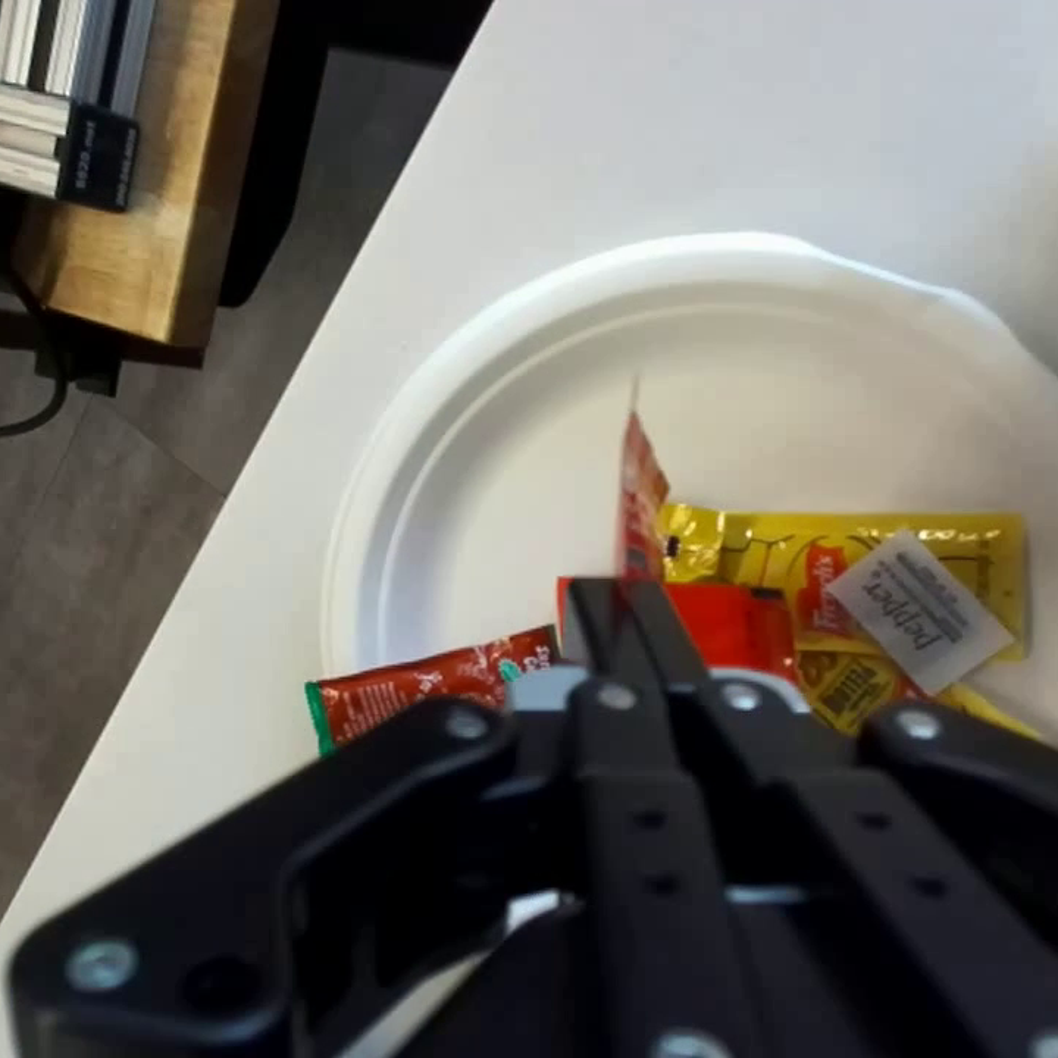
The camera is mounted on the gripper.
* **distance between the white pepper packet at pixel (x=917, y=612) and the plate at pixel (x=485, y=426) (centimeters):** 12.4
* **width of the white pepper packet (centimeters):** 2.5
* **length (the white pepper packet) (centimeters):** 3.9
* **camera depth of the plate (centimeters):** 31.0
